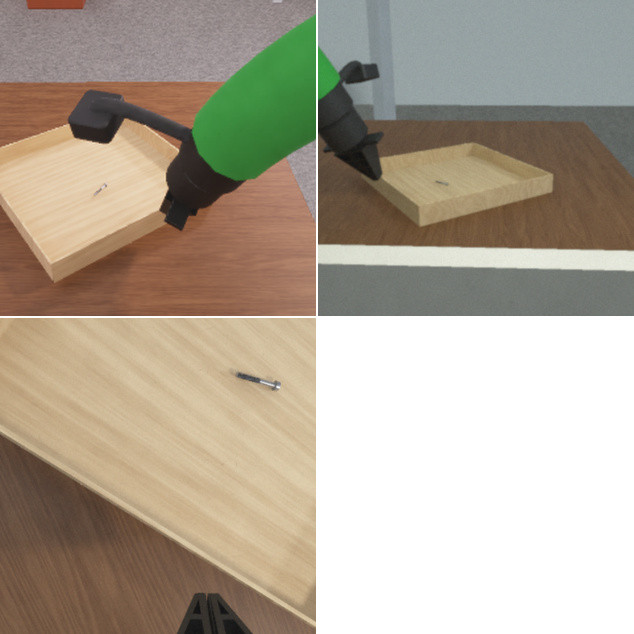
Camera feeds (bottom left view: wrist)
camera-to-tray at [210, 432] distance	192 mm.
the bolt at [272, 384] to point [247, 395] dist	15 mm.
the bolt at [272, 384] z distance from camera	198 mm.
